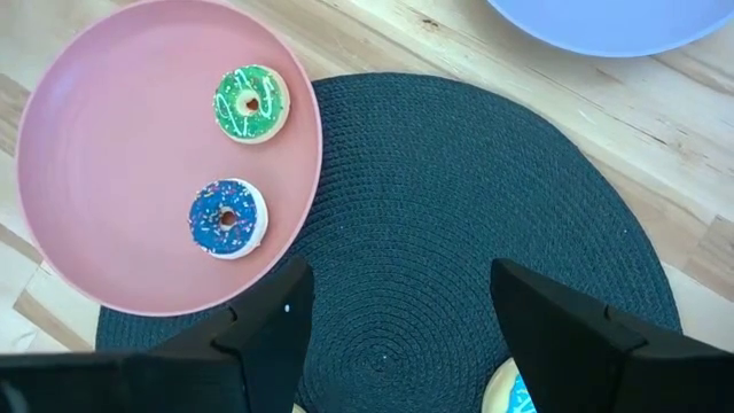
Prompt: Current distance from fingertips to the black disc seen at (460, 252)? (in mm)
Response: The black disc seen at (460, 252) is located 142 millimeters from the end effector's fingertips.

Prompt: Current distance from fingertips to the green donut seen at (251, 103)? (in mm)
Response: The green donut seen at (251, 103) is located 169 millimeters from the end effector's fingertips.

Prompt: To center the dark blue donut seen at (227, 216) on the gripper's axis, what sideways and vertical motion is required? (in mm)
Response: The alignment correction needed for the dark blue donut seen at (227, 216) in the gripper frame is 98 millimeters to the left and 30 millimeters down.

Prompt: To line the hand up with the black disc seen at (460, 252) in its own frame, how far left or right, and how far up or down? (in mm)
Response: To line the gripper up with the black disc seen at (460, 252) in its own frame, it should move 50 millimeters to the right and 55 millimeters down.

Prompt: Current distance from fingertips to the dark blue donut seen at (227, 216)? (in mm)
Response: The dark blue donut seen at (227, 216) is located 159 millimeters from the end effector's fingertips.

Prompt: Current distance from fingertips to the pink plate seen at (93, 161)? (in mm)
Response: The pink plate seen at (93, 161) is located 249 millimeters from the end effector's fingertips.

